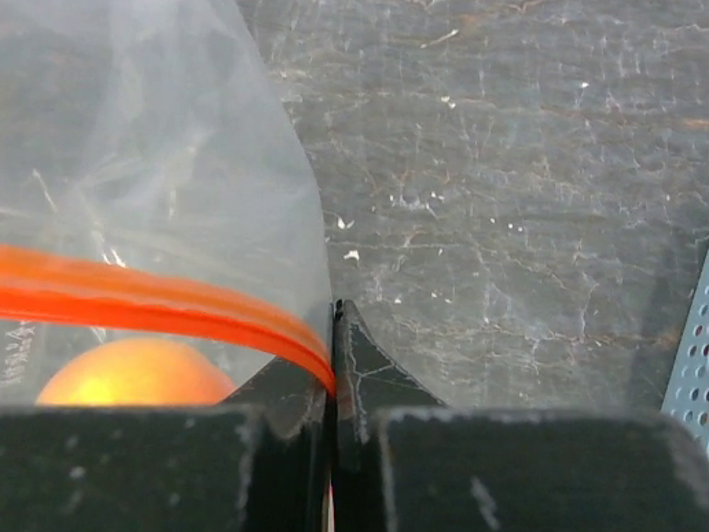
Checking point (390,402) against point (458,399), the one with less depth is point (390,402).
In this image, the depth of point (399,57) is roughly 42.1 cm.
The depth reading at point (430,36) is 42.5 cm.
